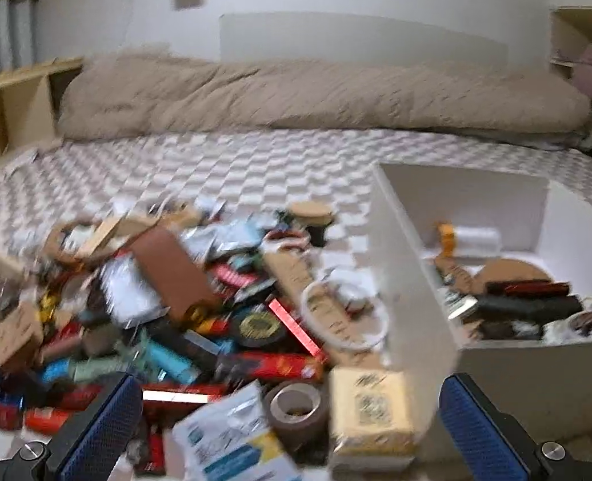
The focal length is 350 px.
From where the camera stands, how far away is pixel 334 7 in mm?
1086

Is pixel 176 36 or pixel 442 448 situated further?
pixel 176 36

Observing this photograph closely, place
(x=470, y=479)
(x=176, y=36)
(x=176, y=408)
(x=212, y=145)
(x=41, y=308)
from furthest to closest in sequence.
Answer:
(x=176, y=36) > (x=212, y=145) > (x=41, y=308) > (x=176, y=408) > (x=470, y=479)

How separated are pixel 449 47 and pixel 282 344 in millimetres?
1353

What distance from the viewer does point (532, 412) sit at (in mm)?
159

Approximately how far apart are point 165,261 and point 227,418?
0.149 meters

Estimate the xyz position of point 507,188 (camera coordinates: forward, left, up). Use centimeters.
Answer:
(39.8, -27.3, 7.3)

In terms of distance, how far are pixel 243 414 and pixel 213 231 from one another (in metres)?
0.217

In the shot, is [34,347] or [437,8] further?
[437,8]

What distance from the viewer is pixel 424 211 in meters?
0.423

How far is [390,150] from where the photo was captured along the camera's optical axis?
0.837 meters

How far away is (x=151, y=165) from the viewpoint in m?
0.757

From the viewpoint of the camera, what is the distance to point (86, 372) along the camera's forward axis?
0.249 metres

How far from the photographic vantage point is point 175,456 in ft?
0.637

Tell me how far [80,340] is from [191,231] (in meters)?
0.171

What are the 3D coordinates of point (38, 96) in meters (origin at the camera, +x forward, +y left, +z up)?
(0.897, 0.870, 0.520)

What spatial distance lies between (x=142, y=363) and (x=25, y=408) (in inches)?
4.75

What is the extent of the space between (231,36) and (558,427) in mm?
1377

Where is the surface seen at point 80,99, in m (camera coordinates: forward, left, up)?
(0.952, 0.709, 0.490)

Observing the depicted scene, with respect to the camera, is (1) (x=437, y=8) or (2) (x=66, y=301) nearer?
(2) (x=66, y=301)

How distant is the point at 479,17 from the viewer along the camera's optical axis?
1056mm

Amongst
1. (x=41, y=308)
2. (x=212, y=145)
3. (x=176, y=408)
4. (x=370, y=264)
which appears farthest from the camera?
(x=212, y=145)

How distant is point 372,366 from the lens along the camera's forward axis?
0.833 feet
